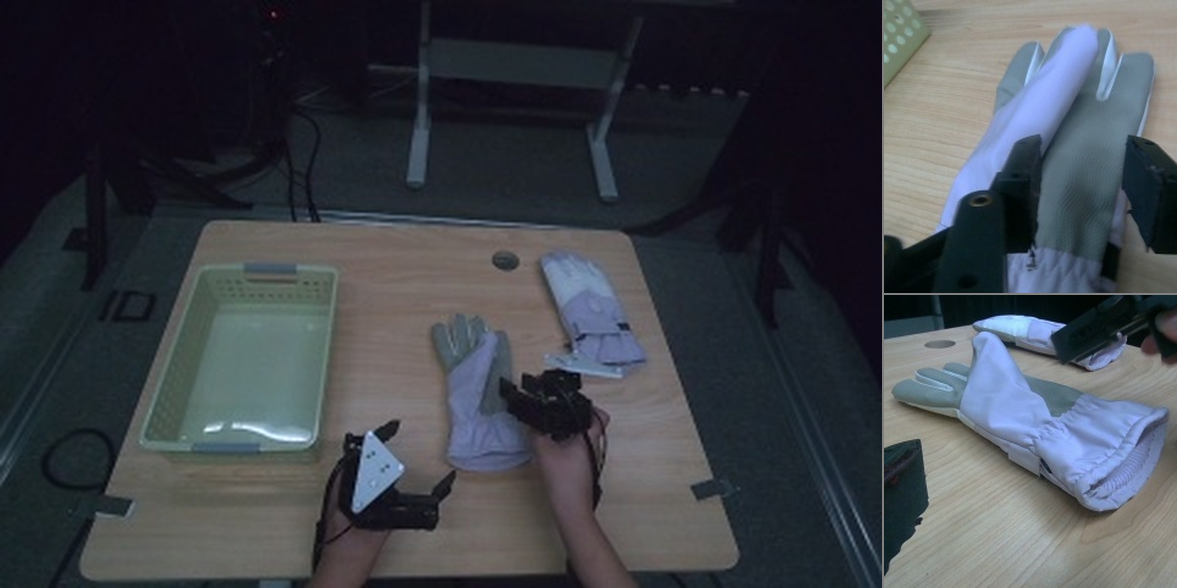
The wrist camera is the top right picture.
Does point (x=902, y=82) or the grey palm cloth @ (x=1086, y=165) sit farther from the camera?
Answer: point (x=902, y=82)
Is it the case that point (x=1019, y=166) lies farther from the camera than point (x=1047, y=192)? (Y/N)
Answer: N
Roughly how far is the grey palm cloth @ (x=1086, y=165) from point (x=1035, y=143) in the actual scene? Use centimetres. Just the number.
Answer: 5.0
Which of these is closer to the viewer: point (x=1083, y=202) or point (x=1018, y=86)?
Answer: point (x=1083, y=202)
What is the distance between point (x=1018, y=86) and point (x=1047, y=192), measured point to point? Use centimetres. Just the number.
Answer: 10.3
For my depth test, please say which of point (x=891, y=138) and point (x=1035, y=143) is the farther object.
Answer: point (x=891, y=138)
